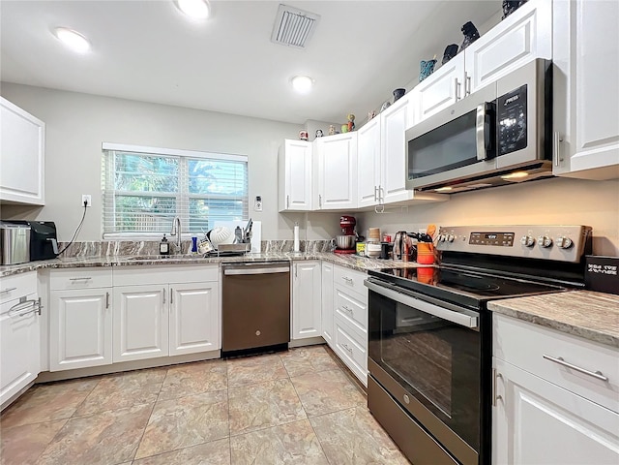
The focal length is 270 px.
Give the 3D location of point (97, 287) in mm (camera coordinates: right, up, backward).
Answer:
(-1645, -423, -2094)

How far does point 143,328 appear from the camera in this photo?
7.19 feet

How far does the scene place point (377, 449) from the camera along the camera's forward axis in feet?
4.56

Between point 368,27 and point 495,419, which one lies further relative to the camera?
point 368,27

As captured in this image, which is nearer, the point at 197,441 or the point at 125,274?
the point at 197,441

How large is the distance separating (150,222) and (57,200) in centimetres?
77

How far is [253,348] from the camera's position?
2.46m

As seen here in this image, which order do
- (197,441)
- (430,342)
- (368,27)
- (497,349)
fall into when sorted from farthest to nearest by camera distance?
(368,27)
(197,441)
(430,342)
(497,349)

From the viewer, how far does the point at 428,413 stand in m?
1.17

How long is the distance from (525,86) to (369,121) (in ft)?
4.58

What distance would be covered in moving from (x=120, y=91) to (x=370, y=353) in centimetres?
309

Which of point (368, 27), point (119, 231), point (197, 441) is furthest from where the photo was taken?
point (119, 231)

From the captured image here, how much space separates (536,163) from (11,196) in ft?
10.9

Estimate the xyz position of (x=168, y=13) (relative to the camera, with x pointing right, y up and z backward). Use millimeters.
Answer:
(-840, 1308, -1613)

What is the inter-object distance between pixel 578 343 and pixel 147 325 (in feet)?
8.39

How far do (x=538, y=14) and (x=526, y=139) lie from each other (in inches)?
20.5

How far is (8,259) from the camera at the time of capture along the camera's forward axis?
1905 mm

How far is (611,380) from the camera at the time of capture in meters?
0.66

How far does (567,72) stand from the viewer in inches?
40.1

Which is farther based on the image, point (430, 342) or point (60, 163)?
point (60, 163)

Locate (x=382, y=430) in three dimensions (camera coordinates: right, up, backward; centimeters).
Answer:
(41, -111, -152)

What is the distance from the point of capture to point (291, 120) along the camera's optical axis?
3162 mm

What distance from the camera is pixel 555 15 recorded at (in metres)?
1.05
